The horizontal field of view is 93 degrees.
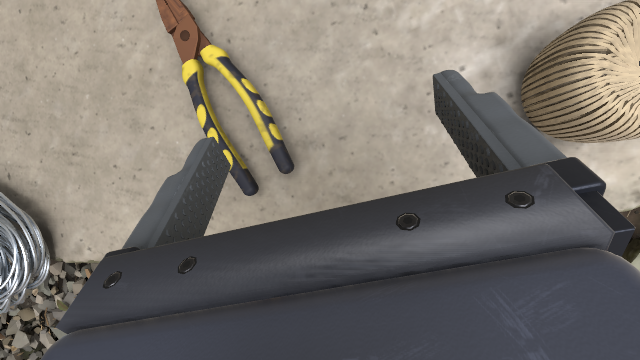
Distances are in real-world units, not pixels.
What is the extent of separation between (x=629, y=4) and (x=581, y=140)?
0.244 ft

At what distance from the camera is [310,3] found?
0.835 feet

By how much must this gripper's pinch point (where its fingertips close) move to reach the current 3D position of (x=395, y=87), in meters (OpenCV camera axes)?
(0.060, -0.046, 0.092)

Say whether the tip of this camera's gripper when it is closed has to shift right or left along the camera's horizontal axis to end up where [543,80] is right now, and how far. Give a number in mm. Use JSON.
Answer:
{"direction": "right", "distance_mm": 134}

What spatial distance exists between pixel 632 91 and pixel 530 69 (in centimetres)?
6.1

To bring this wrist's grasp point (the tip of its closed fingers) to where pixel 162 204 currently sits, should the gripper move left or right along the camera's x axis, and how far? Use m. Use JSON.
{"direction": "left", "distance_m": 0.062}

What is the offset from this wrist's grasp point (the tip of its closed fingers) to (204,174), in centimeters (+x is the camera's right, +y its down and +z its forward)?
(-5.3, 2.5, -1.4)

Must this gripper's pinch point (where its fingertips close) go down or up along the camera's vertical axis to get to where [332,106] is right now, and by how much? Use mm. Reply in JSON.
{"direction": "up", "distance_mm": 34}

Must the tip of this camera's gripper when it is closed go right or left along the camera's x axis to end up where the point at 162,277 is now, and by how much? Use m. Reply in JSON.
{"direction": "left", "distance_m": 0.037}

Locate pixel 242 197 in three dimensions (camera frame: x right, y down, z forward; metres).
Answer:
(-0.071, 0.016, 0.279)

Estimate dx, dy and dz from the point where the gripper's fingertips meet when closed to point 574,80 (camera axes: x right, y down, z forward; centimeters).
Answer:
(13.6, -2.5, 1.1)

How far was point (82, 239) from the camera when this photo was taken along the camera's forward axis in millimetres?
318

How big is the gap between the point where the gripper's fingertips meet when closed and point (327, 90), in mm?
113

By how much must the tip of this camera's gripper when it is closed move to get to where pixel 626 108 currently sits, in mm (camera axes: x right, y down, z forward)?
(155, -8, 2)

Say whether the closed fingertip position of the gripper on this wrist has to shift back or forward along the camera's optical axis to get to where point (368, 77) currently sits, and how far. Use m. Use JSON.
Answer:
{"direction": "forward", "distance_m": 0.096}

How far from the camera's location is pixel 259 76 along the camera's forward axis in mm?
268

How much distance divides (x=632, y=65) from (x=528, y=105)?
0.192 feet

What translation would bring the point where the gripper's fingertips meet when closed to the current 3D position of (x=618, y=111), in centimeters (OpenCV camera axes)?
(15.2, -0.7, 0.3)

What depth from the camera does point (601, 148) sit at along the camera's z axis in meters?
0.220

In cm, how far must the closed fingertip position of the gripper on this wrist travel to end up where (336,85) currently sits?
11.4
